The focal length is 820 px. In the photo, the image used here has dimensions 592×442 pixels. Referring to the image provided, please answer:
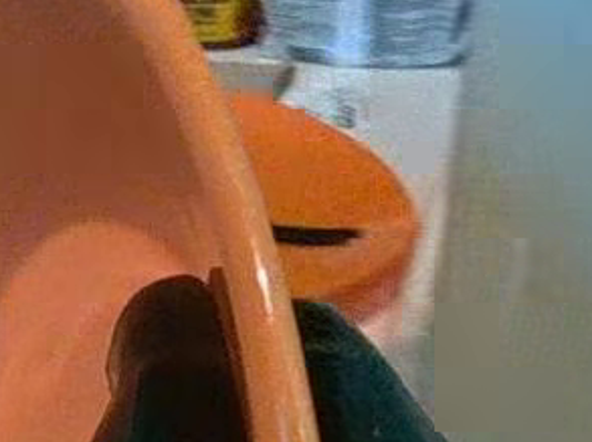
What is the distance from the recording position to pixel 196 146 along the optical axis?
0.063m

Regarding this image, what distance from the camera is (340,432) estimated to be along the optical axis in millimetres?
64

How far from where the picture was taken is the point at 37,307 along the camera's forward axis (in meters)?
0.144

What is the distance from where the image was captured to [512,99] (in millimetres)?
194

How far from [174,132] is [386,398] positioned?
1.10 inches

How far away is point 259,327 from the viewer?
0.200ft

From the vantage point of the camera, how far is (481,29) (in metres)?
0.188

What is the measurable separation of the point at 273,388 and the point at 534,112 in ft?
0.488

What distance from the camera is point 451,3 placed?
0.512 m

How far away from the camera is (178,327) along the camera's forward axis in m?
0.074

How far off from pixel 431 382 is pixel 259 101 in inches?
8.96

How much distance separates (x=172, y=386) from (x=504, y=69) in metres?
0.144

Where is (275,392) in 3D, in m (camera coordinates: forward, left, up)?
(0.059, 0.002, -0.012)

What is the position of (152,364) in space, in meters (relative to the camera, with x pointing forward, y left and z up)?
(0.070, 0.012, -0.012)

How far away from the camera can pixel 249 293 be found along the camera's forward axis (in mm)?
62

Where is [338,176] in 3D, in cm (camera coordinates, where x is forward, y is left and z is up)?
(38.0, -1.8, 2.0)

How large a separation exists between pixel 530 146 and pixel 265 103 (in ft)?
0.797

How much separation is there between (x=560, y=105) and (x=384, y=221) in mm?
154
